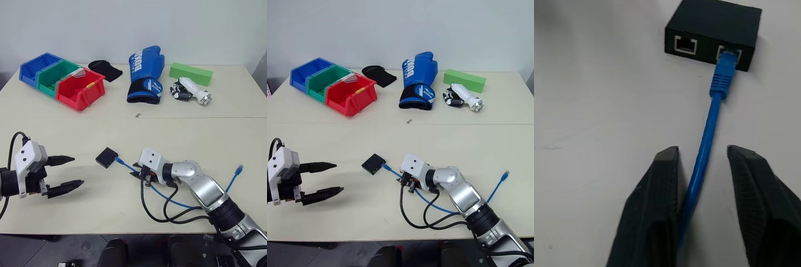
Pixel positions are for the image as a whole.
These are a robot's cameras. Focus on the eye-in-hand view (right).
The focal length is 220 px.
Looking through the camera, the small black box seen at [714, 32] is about 127 mm away.
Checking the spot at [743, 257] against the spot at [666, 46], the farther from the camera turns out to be the spot at [666, 46].
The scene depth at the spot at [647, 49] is 144 mm.
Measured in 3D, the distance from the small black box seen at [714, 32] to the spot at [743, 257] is 116 mm.
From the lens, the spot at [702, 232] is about 85 mm away.
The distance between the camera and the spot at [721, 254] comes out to 80 mm.
